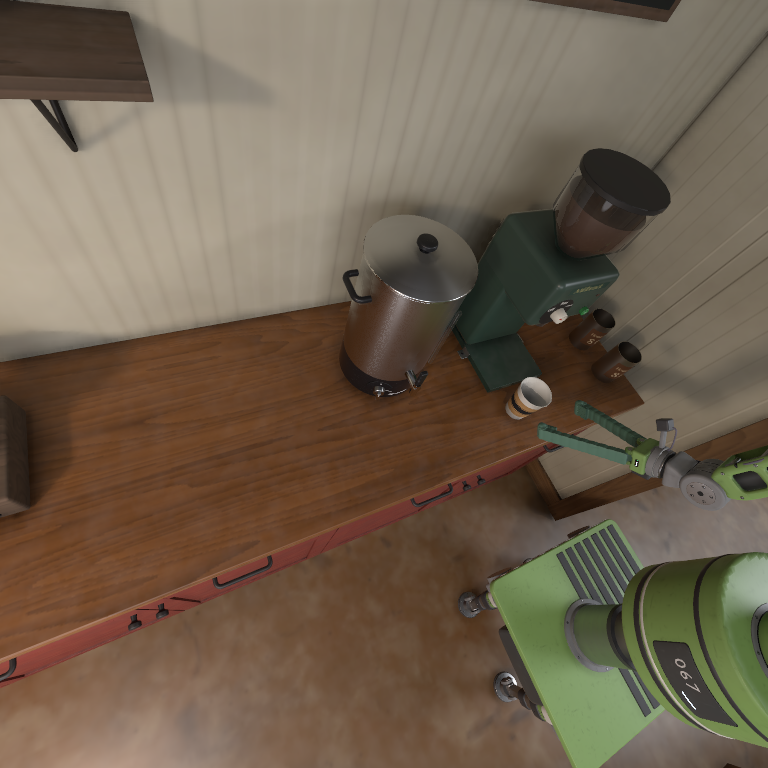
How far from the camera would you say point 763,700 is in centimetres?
69.3

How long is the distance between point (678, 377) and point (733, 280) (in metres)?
0.332

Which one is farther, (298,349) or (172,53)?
(298,349)

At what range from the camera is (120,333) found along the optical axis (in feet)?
3.141

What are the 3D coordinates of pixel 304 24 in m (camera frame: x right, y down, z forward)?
(-0.116, -0.527, 0.584)

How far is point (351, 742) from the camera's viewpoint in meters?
1.400

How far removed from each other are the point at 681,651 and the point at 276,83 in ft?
4.239

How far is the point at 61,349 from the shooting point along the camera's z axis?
0.928 m

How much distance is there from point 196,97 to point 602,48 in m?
0.796

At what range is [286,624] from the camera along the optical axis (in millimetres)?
1525

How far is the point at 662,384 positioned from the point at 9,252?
1.754 m

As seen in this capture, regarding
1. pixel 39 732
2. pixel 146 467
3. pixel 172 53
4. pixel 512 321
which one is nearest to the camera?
pixel 172 53

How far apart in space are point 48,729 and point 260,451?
124.8 centimetres

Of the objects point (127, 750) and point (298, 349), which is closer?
point (298, 349)

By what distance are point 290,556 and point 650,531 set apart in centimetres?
188.1

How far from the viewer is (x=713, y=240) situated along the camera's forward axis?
44.66 inches

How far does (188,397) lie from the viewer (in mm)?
946

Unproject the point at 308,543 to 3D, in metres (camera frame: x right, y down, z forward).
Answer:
(-0.223, 0.471, 1.178)

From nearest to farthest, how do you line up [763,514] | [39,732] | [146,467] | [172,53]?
[172,53] → [146,467] → [39,732] → [763,514]

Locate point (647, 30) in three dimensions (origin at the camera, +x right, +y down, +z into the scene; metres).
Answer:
(0.539, -0.723, 0.815)

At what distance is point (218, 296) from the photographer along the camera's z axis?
0.980 m

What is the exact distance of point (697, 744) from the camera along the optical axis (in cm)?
164.4

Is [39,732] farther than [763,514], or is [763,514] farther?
[763,514]
